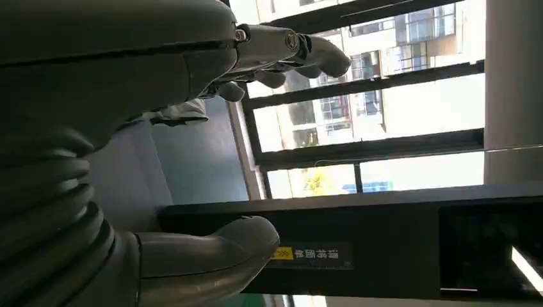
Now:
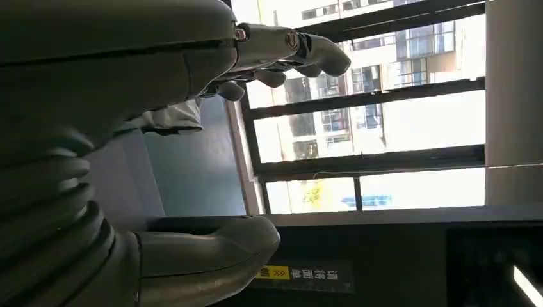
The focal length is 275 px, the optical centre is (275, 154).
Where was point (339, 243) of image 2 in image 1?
[339, 224]
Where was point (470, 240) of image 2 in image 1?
[462, 217]
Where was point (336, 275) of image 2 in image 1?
[337, 254]
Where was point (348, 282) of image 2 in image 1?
[348, 260]
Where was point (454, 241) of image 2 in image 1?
[447, 219]
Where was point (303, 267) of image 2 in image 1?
[306, 247]
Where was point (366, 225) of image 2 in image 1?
[365, 206]
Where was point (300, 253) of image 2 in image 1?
[303, 234]
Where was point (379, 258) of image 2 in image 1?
[377, 236]
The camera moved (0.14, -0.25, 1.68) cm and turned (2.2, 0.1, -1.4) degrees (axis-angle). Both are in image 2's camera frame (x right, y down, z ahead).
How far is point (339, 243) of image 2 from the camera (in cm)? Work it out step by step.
Same point in image 1: (339, 224)
Lens distortion: small
Without the rotation = (339, 224) rotated by (-2.2, -0.1, 1.4) degrees = (337, 237)
Parallax in y = 237 − 243 = -6 px, too small to triangulate
Depth by eye ≈ 33.5 cm
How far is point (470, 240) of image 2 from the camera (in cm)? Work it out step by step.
Same point in image 1: (462, 217)
Lens distortion: small
Without the rotation = (462, 217) rotated by (-2.2, -0.1, 1.4) degrees = (461, 233)
Parallax in x = 461 − 470 = -9 px, too small to triangulate
Depth by eye ≈ 30.4 cm
